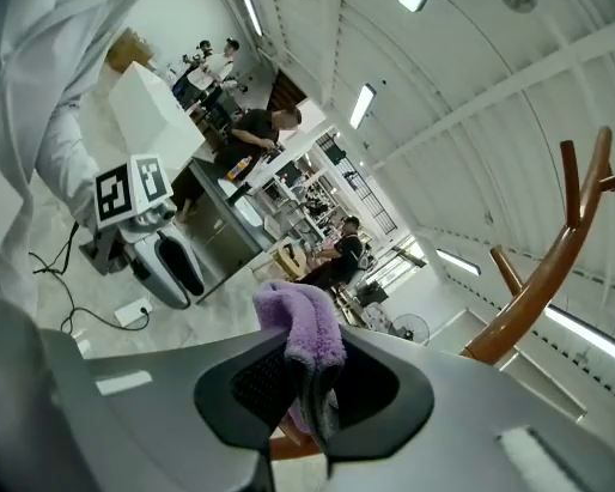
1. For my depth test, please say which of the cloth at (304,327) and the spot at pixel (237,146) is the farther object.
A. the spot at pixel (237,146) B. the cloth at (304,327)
A
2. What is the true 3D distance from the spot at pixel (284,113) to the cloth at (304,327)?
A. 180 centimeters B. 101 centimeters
A
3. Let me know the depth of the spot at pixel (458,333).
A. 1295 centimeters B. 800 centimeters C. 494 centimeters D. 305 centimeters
D
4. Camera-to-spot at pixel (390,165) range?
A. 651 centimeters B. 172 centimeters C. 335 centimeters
C
